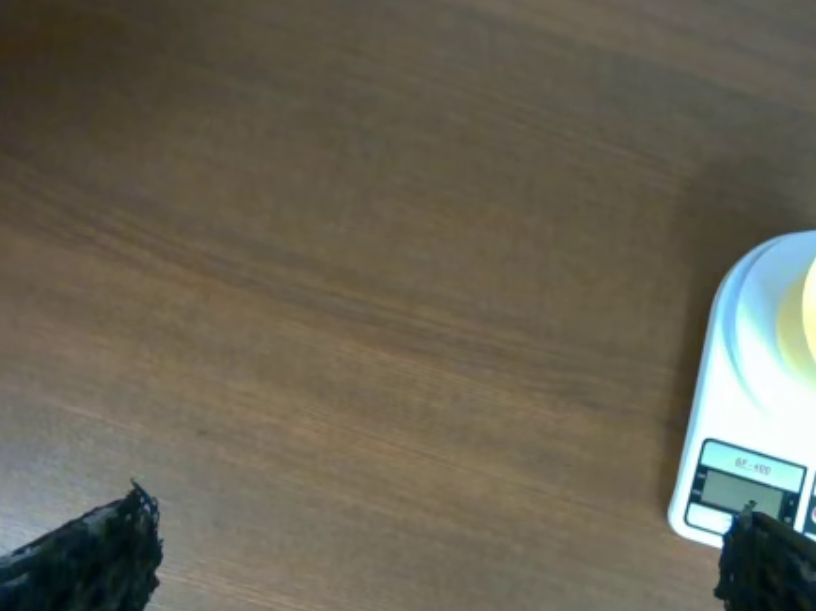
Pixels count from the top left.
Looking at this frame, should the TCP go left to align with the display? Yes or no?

no

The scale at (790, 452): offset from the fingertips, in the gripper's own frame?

It's 21.2cm to the right, 16.6cm down and 23.5cm forward.

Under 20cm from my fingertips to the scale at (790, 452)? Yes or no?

no

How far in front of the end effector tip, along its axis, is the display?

I'd say 22.0cm.

